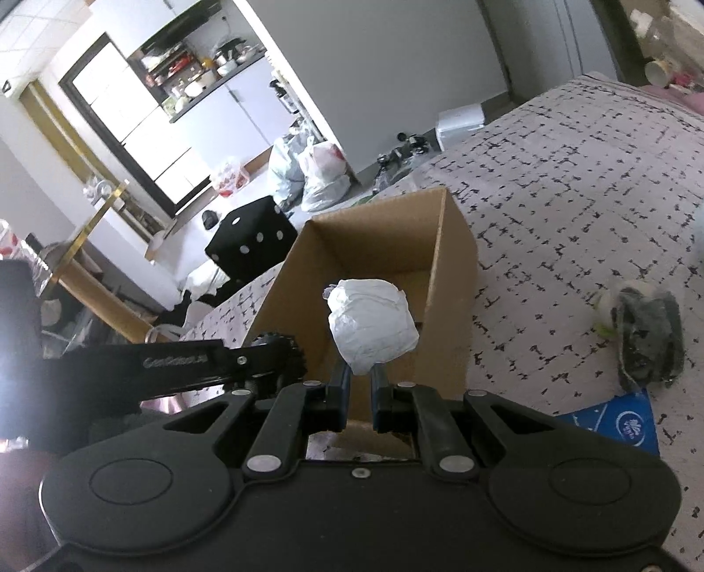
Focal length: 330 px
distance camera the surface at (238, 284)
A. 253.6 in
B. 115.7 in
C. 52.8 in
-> C
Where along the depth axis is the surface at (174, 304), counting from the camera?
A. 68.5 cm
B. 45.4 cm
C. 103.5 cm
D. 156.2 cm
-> D
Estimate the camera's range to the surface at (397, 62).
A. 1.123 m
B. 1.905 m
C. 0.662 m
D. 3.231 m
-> A
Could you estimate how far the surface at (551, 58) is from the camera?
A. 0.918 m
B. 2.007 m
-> A
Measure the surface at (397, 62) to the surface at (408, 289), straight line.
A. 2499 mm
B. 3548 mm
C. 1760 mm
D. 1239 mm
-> D
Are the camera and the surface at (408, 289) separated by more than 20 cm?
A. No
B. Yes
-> B
